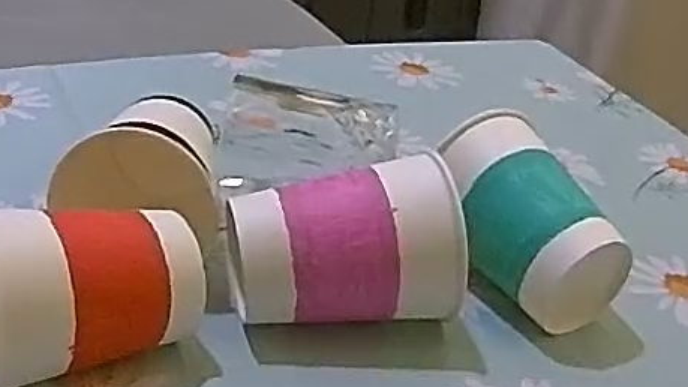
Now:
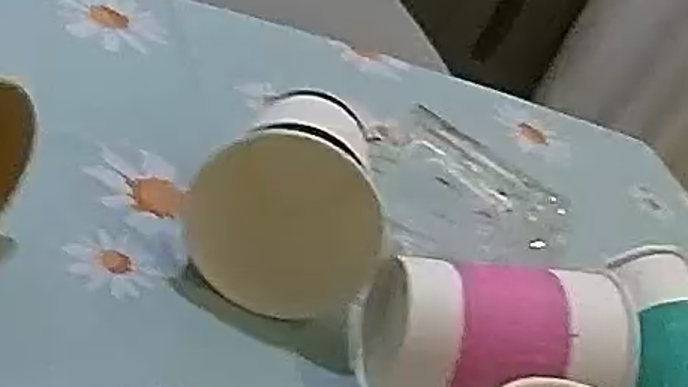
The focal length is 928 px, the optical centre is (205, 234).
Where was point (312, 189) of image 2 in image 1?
[143, 172]
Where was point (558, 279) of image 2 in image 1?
[375, 170]
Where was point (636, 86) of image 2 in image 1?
out of view
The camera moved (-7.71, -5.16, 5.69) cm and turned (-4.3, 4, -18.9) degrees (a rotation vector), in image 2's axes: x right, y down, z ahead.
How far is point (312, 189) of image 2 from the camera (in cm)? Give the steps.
Match in image 1: (143, 172)
Lens distortion: small
Corrected for the turn = (143, 172) rotated by (4.3, -4, 18.9) degrees = (113, 74)
Disparity in x = 113 - 312 = -199 px
Pixels from centre = 113 - 205 = -92 px
Depth = (focal length * move right - pixels from centre * move ahead) / disparity = (928 * (-7.71) - (-92) * 5.69) / (-199) = (-7154.88 - (-523.48)) / (-199) = -6631.4 / (-199) = 33.3 cm
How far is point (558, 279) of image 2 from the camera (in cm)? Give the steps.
Match in image 1: (375, 170)
Lens distortion: too large to triangulate
Estimated depth: about 32.8 cm
